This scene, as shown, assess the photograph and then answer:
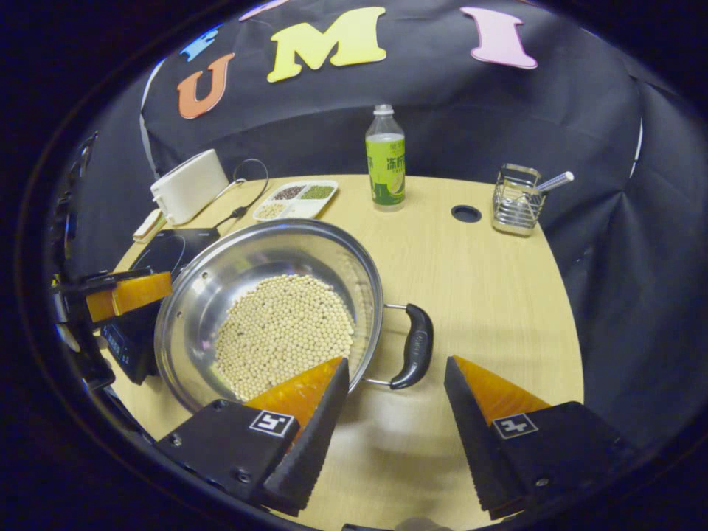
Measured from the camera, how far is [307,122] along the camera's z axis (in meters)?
0.56

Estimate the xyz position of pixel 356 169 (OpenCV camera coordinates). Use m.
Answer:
(-0.003, -0.323, 0.656)

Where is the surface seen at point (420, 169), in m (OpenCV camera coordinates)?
(0.179, -0.312, 0.610)

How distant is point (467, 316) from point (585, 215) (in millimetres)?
674

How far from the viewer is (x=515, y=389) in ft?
0.26

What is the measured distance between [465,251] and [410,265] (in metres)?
0.09

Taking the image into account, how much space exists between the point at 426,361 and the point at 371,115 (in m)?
0.64

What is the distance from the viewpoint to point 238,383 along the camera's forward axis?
21.8 cm

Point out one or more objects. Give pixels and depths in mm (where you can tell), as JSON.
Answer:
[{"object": "steel pot", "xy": [255, 265], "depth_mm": 321}, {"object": "black induction cooktop", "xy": [159, 254]}]

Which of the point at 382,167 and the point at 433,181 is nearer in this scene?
the point at 382,167

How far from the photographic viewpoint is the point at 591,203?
0.42 m

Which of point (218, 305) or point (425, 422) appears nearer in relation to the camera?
point (425, 422)

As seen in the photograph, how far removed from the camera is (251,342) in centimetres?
25.7

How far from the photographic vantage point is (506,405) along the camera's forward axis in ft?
0.23

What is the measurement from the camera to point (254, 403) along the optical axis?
0.09 m

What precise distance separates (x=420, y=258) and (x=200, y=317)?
323 millimetres

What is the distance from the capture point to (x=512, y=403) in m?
0.07

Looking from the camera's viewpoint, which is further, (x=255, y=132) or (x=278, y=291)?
(x=255, y=132)
